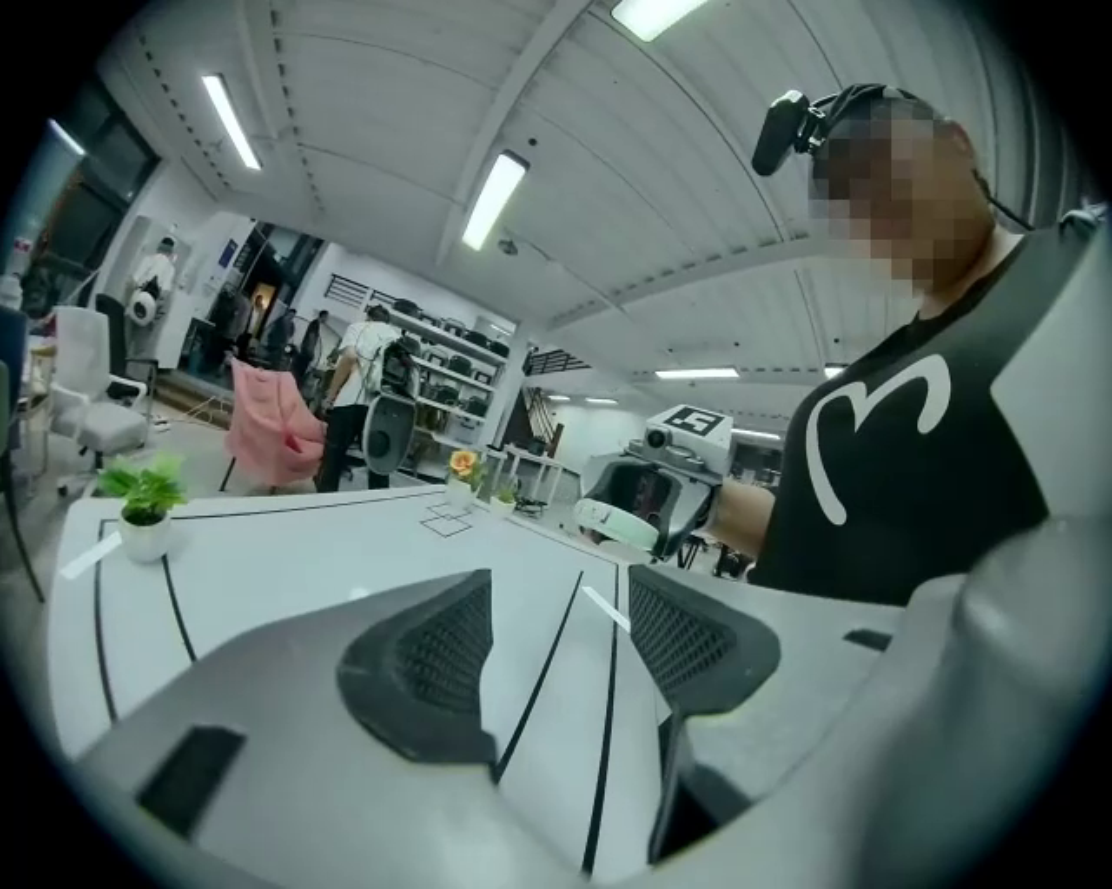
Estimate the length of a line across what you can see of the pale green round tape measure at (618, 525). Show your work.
Real size: about 5.6 cm
Opposite edges: (573, 508), (656, 539)
Size in the image = sqrt((656 - 573)^2 + (539 - 508)^2) = 89 px
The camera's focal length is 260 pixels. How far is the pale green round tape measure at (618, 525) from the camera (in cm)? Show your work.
Distance = focal length * real size / size in the image = 260 * 5.6 / 89 = 16.4 cm
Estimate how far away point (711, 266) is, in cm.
183.1
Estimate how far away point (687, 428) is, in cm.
25.8
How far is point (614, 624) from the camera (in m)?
0.357
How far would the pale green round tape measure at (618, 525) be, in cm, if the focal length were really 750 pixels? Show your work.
Distance = focal length * real size / size in the image = 750 * 5.6 / 89 = 47.2 cm
